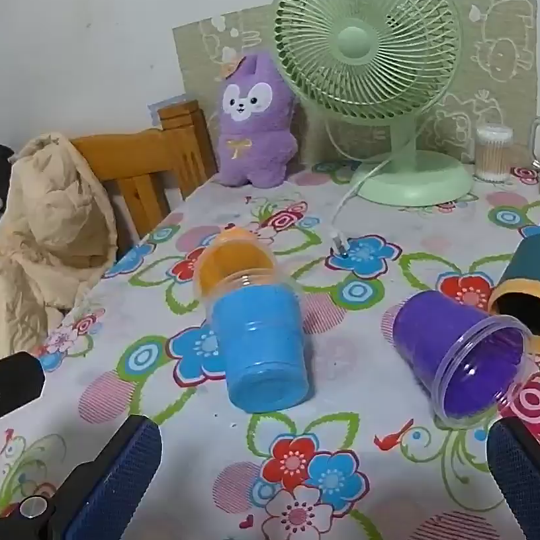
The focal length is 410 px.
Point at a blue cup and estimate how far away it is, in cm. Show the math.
Pixel: (254, 319)
Edge pixels: (248, 278), (271, 411)
Size in pixels = sqrt((271 - 248)^2 + (411 - 278)^2) = 135 px
Real size ≈ 9.5 cm
Distance from the camera = focal length * real size / size in pixels = 410 * 9.5 / 135 = 28.9 cm
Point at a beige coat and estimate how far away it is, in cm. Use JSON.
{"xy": [52, 245], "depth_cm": 64.4}
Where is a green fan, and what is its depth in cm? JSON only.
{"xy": [364, 33], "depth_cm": 33.9}
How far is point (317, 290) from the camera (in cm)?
38.1
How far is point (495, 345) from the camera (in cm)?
26.4
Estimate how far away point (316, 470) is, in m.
0.238
